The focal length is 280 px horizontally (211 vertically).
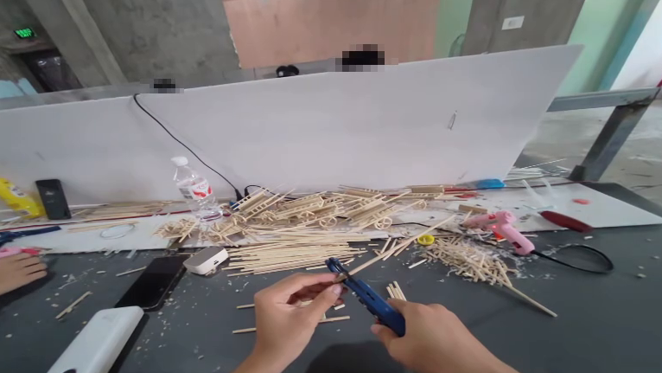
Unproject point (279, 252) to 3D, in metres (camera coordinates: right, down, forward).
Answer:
(-0.107, 0.180, 0.539)

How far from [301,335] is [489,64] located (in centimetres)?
70.8

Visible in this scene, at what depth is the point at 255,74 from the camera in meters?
3.92

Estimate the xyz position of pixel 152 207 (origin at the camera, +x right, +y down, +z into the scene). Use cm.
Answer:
(-59.7, 9.1, 87.6)

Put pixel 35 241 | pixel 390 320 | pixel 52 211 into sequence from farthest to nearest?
pixel 52 211
pixel 35 241
pixel 390 320

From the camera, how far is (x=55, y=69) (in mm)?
6671

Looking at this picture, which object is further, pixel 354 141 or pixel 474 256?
pixel 354 141

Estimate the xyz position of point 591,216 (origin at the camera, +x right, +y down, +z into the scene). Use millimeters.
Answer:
(548, 90, 618)

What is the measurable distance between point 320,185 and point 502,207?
479mm

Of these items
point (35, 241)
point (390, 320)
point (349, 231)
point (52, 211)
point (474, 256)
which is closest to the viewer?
point (390, 320)

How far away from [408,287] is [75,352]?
1.650 ft

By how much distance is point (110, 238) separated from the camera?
0.67 metres

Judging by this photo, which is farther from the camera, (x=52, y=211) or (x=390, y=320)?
(x=52, y=211)

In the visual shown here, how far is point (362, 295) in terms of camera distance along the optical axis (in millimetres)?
271

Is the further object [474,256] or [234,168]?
[234,168]

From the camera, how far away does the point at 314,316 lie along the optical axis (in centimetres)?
24.9

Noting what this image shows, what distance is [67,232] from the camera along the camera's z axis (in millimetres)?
741

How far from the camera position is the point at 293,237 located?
1.944ft

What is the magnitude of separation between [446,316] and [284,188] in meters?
0.66

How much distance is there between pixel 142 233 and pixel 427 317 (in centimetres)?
74.3

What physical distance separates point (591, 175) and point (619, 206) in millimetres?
198

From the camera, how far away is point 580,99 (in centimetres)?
71.3

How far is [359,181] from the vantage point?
2.755ft
